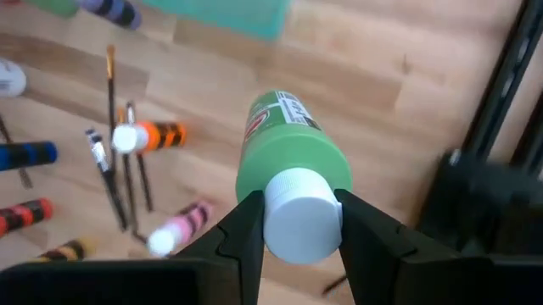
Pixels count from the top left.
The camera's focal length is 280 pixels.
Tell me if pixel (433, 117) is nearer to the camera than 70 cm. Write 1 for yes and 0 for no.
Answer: 1
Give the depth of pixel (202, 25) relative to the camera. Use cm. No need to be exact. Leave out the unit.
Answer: 34
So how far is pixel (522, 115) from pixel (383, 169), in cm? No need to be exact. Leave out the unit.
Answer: 15
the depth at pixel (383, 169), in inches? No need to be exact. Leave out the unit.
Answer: 13
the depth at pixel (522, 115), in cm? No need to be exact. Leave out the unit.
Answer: 29
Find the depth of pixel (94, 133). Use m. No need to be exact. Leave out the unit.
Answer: 0.38
